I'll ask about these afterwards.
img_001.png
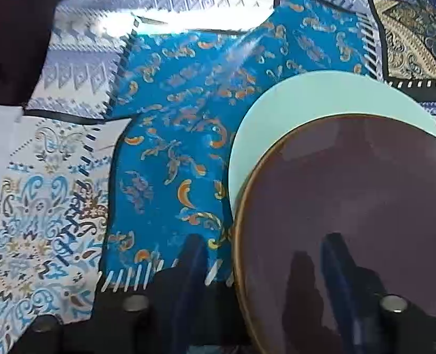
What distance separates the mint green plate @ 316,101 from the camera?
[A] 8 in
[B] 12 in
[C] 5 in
[A] 8 in
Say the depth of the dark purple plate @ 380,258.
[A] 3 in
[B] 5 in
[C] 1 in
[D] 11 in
[B] 5 in
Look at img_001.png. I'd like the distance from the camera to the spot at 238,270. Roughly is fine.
5 in
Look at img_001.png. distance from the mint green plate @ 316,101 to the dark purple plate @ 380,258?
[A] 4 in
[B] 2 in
[A] 4 in
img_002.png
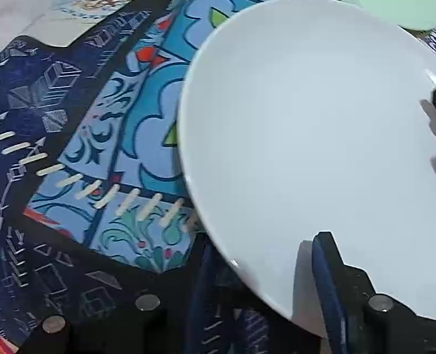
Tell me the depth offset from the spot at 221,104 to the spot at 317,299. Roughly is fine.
-1 in
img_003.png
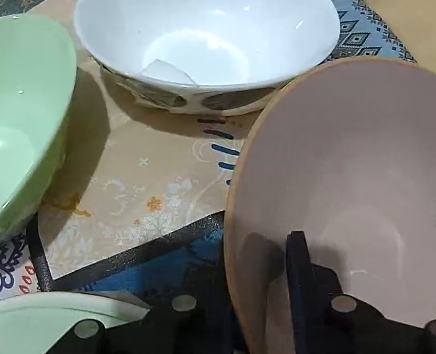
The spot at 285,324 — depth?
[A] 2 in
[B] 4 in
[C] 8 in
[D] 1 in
[B] 4 in
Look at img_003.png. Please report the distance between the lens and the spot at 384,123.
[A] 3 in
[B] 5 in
[B] 5 in
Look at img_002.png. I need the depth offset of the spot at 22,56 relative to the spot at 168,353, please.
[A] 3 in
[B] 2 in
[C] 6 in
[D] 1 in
[A] 3 in
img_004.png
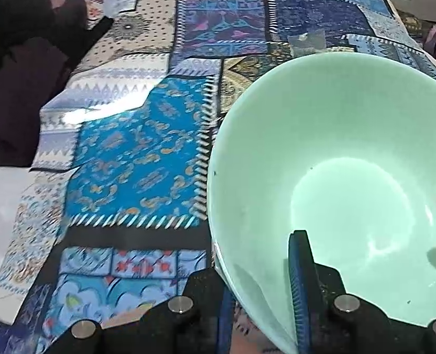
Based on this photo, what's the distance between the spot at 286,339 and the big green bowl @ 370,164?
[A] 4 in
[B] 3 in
[A] 4 in
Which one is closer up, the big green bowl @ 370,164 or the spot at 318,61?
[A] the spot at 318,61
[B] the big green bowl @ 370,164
[A] the spot at 318,61
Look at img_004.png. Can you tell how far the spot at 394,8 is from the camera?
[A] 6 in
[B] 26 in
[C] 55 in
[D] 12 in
[B] 26 in
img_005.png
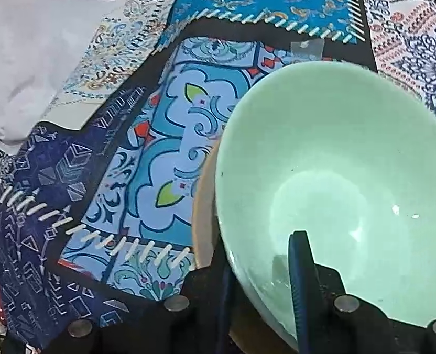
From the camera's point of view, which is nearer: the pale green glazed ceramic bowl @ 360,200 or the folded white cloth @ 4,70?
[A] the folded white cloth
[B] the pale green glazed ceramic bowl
[B] the pale green glazed ceramic bowl
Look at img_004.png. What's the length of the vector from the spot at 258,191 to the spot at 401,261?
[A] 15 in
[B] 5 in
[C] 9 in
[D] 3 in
[D] 3 in
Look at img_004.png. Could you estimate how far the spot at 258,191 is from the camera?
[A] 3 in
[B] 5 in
[B] 5 in
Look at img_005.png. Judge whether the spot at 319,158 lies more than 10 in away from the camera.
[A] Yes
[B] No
[B] No
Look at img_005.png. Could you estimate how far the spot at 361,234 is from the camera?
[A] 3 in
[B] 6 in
[B] 6 in
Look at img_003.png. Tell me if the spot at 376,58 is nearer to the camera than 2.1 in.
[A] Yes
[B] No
[B] No
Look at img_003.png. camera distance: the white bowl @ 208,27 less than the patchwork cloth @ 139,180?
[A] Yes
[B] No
[B] No
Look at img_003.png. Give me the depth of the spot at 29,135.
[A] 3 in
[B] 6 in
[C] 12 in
[B] 6 in
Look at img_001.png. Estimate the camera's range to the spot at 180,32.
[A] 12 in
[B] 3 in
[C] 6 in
[A] 12 in
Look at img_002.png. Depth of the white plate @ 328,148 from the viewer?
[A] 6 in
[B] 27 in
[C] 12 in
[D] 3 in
[A] 6 in
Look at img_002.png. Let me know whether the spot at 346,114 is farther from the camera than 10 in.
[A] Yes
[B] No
[B] No
